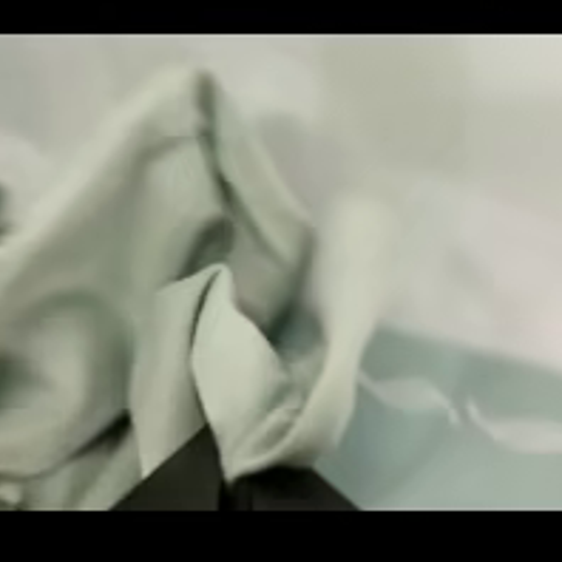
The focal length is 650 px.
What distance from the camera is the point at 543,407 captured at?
168 mm

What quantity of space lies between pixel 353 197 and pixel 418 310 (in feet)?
0.117

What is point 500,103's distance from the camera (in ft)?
0.495

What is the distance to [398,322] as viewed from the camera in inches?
7.24

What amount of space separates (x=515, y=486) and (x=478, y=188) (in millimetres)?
80

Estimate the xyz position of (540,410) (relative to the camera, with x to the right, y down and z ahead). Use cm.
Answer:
(6.5, 3.3, 16.9)

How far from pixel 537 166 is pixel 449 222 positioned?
0.025 metres

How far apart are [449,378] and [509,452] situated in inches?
0.95

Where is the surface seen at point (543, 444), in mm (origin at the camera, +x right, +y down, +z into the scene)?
(66, 42, 170)

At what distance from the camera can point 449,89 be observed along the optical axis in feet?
0.513

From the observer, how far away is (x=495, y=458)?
0.178 metres

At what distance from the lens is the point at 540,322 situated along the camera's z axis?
0.531 ft

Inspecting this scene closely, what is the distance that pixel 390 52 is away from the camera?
0.165m

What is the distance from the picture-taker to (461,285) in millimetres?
171

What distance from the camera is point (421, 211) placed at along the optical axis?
0.170 metres

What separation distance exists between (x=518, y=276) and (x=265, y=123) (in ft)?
0.268

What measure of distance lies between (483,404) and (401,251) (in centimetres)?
4.6

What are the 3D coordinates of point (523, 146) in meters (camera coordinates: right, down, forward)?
(0.053, -0.029, 0.150)
